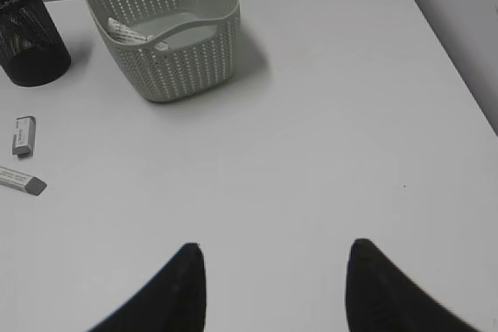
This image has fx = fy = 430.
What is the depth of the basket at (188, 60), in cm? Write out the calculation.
Actual size ~ 13.6 cm
Opposite edges: (106, 46), (236, 46)
Size in the image = 236 - 106 = 130 px
Depth = focal length * actual size / size in the image = 430 * 13.6 / 130 = 45.0 cm
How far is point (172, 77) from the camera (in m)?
0.462
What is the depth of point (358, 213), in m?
0.393
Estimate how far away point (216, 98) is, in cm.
49.8
